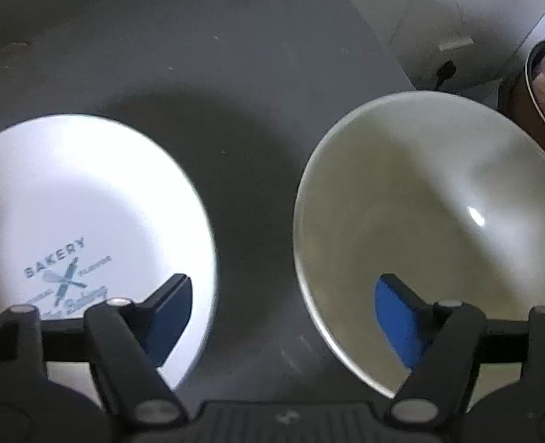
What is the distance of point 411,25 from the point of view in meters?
0.557

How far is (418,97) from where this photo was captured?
21.0cm

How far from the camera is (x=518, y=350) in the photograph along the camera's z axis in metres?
0.087

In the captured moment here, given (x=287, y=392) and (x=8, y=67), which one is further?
(x=8, y=67)

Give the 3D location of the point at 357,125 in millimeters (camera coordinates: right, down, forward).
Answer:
(40, -46, 203)

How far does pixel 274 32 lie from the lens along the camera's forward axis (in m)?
0.310

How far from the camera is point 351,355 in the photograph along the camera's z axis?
163 mm

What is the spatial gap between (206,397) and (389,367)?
0.100 m

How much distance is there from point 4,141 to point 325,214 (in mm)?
189

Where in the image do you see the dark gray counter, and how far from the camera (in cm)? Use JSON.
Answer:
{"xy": [197, 66], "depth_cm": 29.2}

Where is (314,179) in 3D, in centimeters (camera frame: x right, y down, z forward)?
(1.8, -1.8, 19.0)

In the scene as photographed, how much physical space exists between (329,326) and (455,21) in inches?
23.89

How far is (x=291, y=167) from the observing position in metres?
0.272

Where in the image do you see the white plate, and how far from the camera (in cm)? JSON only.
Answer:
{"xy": [55, 208], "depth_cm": 23.7}

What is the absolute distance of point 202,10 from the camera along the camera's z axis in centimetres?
31.1

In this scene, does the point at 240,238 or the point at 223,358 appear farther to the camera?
the point at 240,238

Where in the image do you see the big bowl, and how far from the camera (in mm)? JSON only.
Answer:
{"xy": [434, 208], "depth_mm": 255}

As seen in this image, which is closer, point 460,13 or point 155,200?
point 155,200

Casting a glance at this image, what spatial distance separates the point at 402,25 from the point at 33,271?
0.545m

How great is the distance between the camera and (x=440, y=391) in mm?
67
